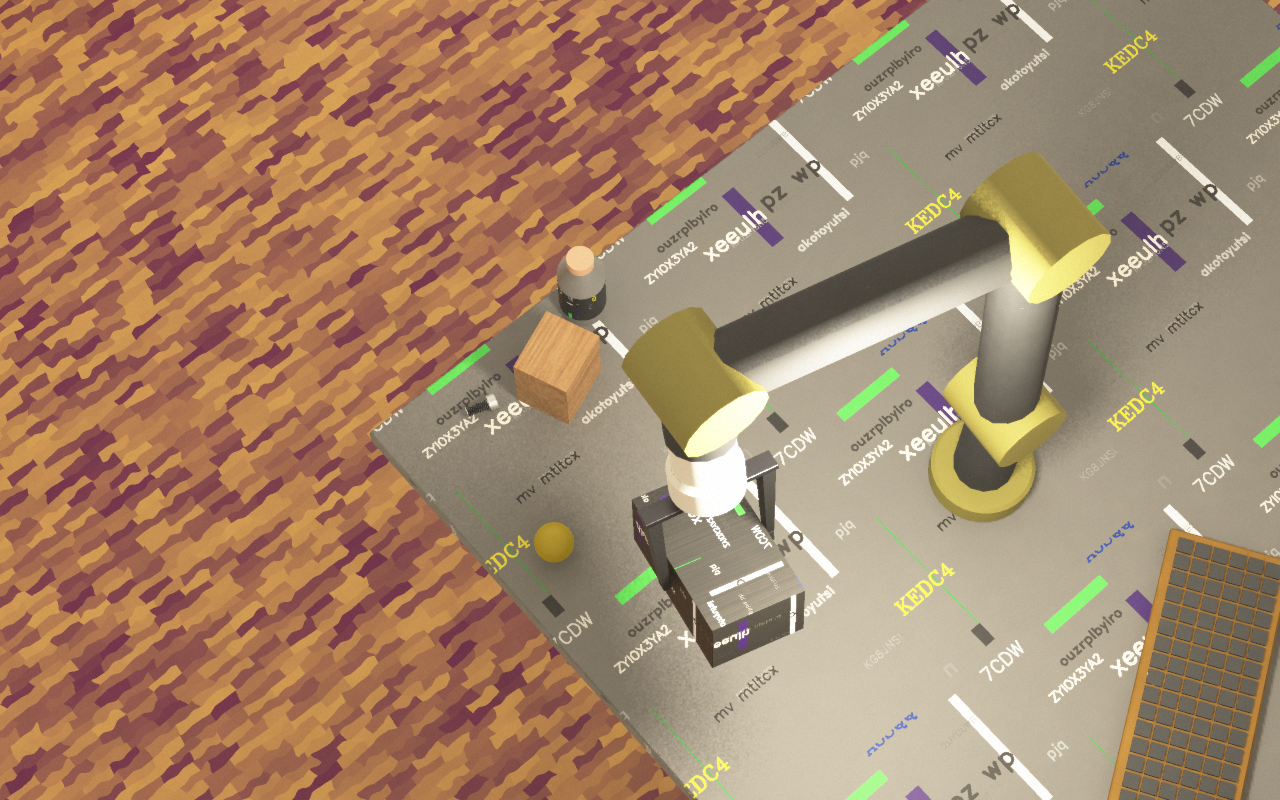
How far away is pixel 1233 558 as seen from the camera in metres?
2.437

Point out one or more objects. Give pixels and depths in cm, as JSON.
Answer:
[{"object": "ball", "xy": [554, 542], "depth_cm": 242.2}, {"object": "bottle", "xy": [581, 287], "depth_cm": 248.6}]

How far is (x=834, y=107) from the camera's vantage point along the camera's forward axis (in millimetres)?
2676

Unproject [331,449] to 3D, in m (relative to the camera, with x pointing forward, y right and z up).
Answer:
(3.524, -0.474, -0.076)

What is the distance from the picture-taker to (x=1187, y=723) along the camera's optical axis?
7.765ft

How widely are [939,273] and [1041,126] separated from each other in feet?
2.783

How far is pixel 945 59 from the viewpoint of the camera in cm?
270.1

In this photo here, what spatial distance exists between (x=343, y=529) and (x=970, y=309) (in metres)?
1.253

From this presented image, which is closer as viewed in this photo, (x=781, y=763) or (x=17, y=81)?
(x=781, y=763)

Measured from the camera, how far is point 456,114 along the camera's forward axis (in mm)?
3756

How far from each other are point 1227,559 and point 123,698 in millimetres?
1689

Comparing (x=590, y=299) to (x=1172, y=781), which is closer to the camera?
(x=1172, y=781)

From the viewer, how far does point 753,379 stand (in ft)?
6.198

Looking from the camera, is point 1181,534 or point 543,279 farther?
point 543,279

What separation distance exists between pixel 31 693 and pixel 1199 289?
1.807 meters

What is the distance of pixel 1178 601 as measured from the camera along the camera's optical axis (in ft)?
7.935

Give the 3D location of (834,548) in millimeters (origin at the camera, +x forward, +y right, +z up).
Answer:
(2462, 209, -159)

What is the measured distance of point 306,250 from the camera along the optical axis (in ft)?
12.004
